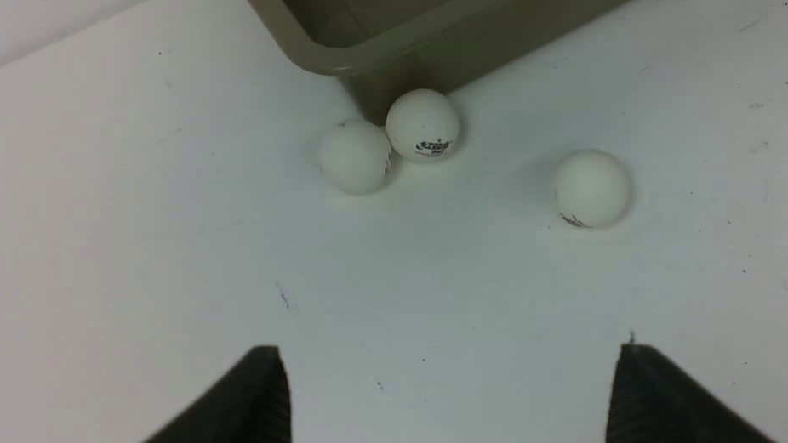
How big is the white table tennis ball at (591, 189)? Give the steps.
Real span ≈ 3.8 cm
Edges: (591, 150), (591, 227)
Span in the image = 227 − 150 = 77 px
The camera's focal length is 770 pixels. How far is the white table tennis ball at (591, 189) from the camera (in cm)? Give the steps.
Distance = focal length × real span / span in the image = 770 × 3.8 / 77 = 38.0 cm
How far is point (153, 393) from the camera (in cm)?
36.8
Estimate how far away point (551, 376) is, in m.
0.355
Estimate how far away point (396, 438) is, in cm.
34.5
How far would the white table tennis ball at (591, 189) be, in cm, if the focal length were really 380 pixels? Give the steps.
Distance = focal length × real span / span in the image = 380 × 3.8 / 77 = 18.8 cm
